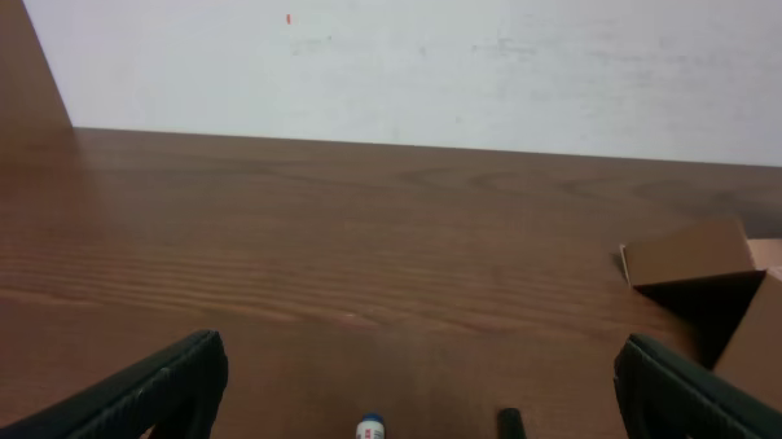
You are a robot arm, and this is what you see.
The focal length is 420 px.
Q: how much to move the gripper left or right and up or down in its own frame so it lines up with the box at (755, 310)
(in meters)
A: 0.196 m to the right, 0.088 m down
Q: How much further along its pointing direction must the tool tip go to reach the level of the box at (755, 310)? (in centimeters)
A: 12.0 cm
